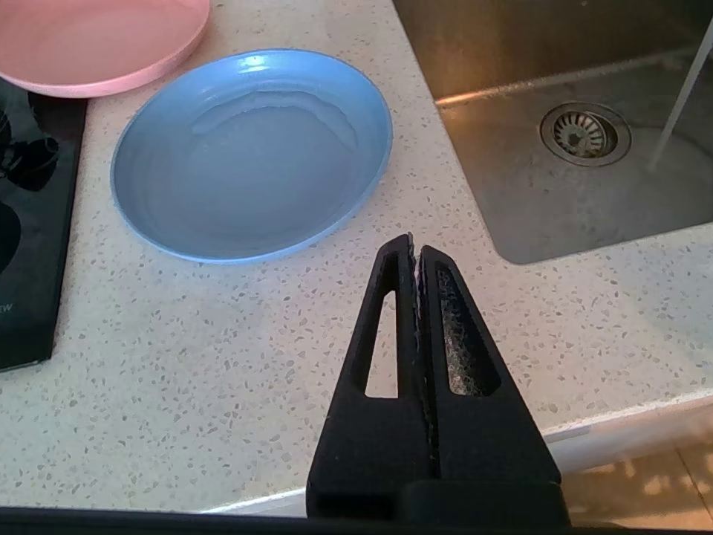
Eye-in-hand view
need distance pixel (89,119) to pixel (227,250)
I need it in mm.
About 202 mm.
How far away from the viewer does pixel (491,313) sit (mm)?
About 293 mm from the camera.
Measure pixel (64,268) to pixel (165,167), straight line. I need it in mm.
It comes to 101 mm.
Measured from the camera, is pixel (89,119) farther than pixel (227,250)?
yep
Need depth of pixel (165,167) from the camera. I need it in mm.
Close to 367 mm.
